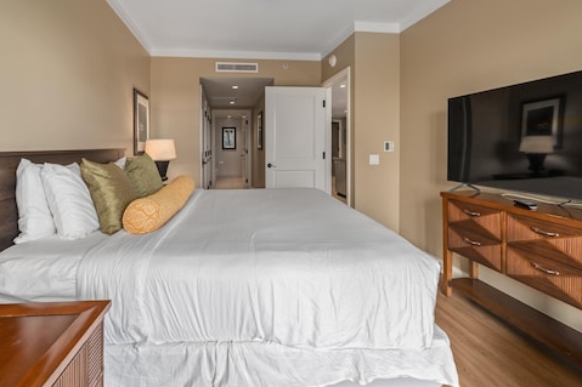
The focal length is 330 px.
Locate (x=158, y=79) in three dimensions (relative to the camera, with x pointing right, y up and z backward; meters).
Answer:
(-1.84, 1.61, -4.60)

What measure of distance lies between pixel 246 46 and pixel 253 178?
4360 millimetres

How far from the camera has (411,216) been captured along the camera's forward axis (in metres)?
3.57

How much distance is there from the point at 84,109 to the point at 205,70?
97.7 inches

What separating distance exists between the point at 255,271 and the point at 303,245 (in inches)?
10.6

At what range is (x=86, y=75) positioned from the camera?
249 cm

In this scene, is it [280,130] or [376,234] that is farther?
[280,130]

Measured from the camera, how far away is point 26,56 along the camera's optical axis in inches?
70.0

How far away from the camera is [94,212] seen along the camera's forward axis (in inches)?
71.5

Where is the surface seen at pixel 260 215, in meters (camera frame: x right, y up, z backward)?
(-0.20, -0.14, -2.27)

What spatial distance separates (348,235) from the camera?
1.71 metres

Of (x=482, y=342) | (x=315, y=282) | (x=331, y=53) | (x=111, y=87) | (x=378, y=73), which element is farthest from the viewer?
(x=331, y=53)

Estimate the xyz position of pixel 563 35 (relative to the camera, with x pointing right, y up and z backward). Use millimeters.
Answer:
(1666, 966, -1871)

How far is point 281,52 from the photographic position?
473cm

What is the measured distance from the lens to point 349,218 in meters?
2.08

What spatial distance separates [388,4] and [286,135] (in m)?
2.17

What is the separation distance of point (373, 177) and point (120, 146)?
8.75 feet

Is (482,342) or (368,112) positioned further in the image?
(368,112)

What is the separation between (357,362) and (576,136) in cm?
162

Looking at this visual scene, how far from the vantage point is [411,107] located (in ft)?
11.4

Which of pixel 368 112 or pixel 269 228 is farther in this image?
pixel 368 112

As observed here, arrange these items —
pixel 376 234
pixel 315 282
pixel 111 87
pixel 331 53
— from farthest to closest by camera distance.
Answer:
pixel 331 53, pixel 111 87, pixel 376 234, pixel 315 282

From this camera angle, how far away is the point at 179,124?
4.75 m
